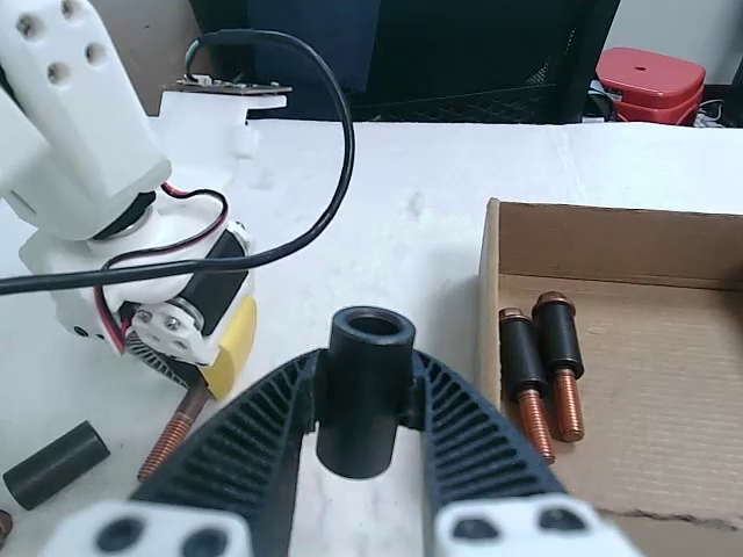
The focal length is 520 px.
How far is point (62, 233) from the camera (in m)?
0.166
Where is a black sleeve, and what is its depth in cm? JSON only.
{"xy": [369, 406], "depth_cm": 12.7}
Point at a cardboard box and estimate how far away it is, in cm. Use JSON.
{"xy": [604, 238], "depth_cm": 28.9}
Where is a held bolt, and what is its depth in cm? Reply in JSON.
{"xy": [175, 428], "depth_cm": 22.6}
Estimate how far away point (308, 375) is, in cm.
12.0
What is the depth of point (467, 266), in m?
0.328
